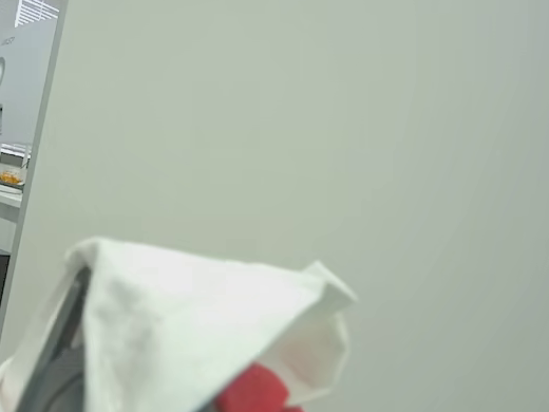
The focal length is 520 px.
**Please tell me the depth of the surface at (447, 300) as seen from the camera.**
Approx. 0.571 meters

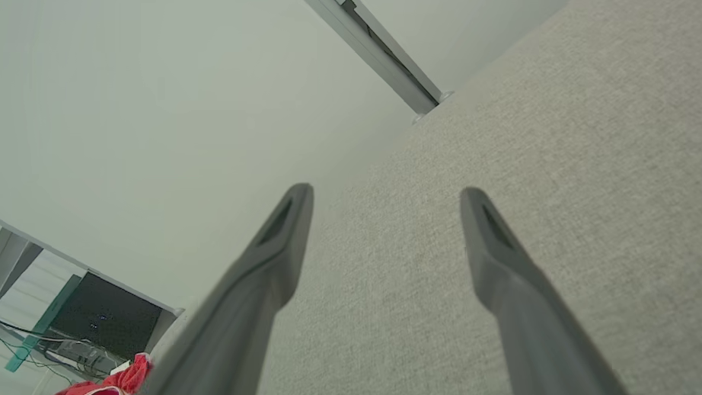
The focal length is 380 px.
**Please tell me the depth of the surface at (694, 331) as seen from the camera.**
Approx. 0.123 meters

